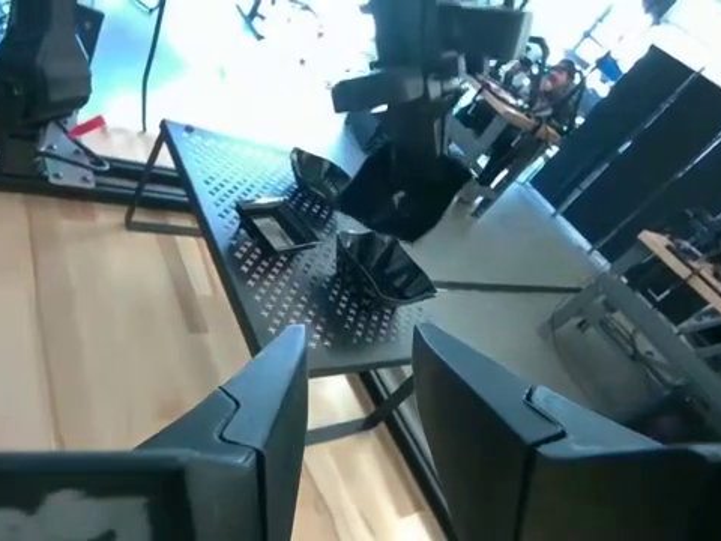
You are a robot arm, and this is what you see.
### Compare the depth of point x=132, y=175 and point x=26, y=429; which is closer to the camera?
A) point x=132, y=175 B) point x=26, y=429
B) point x=26, y=429

### How far into the scene is point x=14, y=398, counting from the camera?
A) 373 mm B) 191 mm
A) 373 mm

### I want the depth gap: how far behind point x=199, y=417 is point x=338, y=454?
A) 829 mm B) 457 mm C) 1504 mm
B) 457 mm

### Find the distance between point x=74, y=398 and the camera.
A) 400 mm B) 272 mm C) 184 mm D) 125 mm
A) 400 mm

### How far is point x=185, y=102 from where the picture was taken?
A) 4569 mm B) 2639 mm
B) 2639 mm

